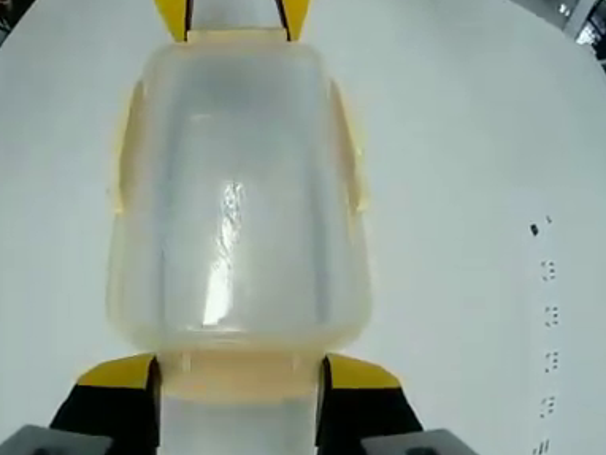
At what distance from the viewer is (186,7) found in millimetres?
150

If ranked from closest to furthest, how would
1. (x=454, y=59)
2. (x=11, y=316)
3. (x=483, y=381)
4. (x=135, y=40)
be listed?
1. (x=11, y=316)
2. (x=483, y=381)
3. (x=135, y=40)
4. (x=454, y=59)

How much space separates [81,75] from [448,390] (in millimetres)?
402

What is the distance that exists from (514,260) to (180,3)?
0.313 metres

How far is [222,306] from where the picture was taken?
172 mm

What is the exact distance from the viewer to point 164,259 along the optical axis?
17.5 cm

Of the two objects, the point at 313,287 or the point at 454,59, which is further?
the point at 454,59

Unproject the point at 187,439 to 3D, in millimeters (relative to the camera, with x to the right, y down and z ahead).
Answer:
(-62, 133, 167)

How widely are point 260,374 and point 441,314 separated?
16.0 centimetres

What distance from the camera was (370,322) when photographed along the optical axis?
21.2 cm

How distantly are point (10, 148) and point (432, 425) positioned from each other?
400 millimetres

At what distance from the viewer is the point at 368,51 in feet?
0.980

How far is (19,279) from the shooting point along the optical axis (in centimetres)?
17.1

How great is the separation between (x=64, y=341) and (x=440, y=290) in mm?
259

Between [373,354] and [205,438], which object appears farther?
[373,354]

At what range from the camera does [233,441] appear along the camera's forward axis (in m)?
0.172

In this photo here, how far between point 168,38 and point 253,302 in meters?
0.256

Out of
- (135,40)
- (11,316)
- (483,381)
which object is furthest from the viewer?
(135,40)

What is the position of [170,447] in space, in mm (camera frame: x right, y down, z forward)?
(-72, 139, 163)

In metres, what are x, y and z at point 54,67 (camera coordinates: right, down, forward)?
(-0.237, -0.156, 0.232)

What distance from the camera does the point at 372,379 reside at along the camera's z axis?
0.094 metres

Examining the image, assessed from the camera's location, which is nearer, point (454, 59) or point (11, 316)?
point (11, 316)

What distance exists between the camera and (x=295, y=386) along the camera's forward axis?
113 mm
